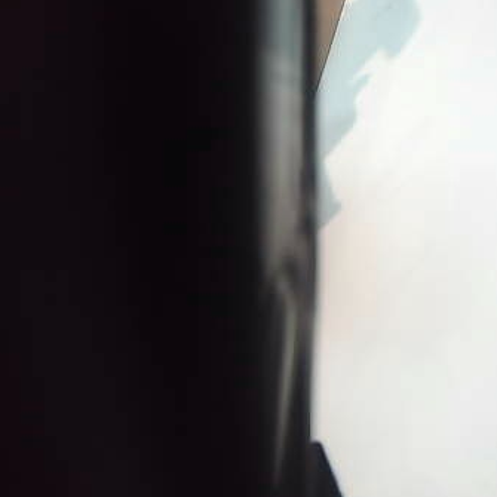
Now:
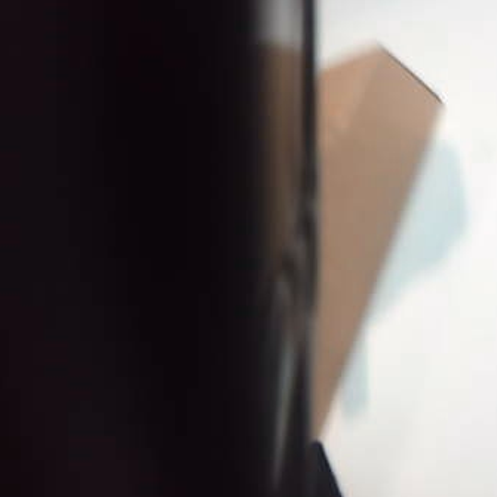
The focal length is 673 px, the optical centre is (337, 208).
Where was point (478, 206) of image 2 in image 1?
[383, 60]
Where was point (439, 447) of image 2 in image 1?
[356, 302]
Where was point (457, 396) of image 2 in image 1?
[371, 250]
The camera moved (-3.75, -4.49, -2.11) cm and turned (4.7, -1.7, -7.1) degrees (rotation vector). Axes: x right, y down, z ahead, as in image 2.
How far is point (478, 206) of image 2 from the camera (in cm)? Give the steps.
Match in image 1: (383, 60)
Lens distortion: small
With the camera's turn undone = (383, 60) rotated by (-4.7, 1.7, 7.1) degrees = (417, 124)
Shift in y = 124 - 206 = -82 px
Pixels from centre = 124 - 208 = -84 px
Depth = (focal length * move down - pixels from centre * move ahead) / shift = (673 * (-4.49) - (-84) * (-2.11)) / (-82) = (-3021.77 - 177.24) / (-82) = -3199.01 / (-82) = 39.0 cm
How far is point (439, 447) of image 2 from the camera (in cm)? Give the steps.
Match in image 1: (356, 302)
Lens distortion: small
With the camera's turn undone = (356, 302) rotated by (-4.7, 1.7, 7.1) degrees = (361, 362)
Shift in y = 362 - 447 = -85 px
Pixels from centre = 362 - 208 = 154 px
Depth = (focal length * move down - pixels from centre * move ahead) / shift = (673 * (-4.49) - 154 * (-2.11)) / (-85) = (-3021.77 - (-324.94)) / (-85) = -2696.83 / (-85) = 31.7 cm
